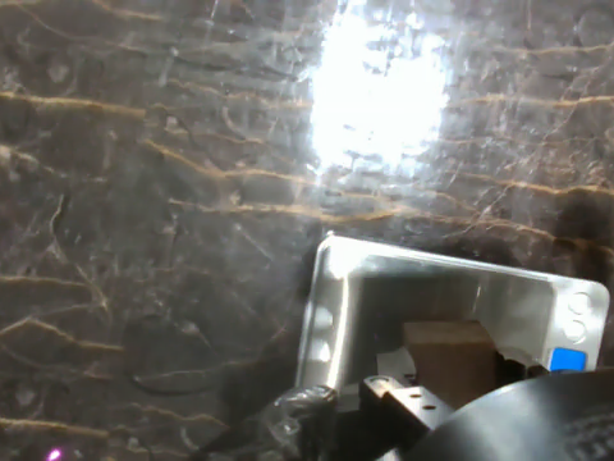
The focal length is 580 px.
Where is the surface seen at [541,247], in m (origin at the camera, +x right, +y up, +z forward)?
(0.104, -0.008, 0.251)

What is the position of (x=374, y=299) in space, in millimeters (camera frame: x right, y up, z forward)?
(30, -30, 255)

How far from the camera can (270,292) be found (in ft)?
0.859

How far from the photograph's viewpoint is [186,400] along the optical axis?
0.269 meters

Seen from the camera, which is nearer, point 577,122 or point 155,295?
point 577,122

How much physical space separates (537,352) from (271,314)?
119mm

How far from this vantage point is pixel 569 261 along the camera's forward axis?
0.250m

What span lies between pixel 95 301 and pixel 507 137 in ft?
0.646

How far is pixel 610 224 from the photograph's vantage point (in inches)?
9.74

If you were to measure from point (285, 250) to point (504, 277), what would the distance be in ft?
0.319

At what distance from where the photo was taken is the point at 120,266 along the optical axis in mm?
266

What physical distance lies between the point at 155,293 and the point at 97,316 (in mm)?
28

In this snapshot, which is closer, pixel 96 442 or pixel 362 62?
pixel 362 62

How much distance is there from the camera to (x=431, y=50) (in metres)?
0.247

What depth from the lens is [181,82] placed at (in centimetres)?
25.7

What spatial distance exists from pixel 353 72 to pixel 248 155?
58mm

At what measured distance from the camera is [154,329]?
0.877ft

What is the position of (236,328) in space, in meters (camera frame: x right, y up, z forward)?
(-0.032, -0.044, 0.264)

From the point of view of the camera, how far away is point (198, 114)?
0.258 meters

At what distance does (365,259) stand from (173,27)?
0.425ft
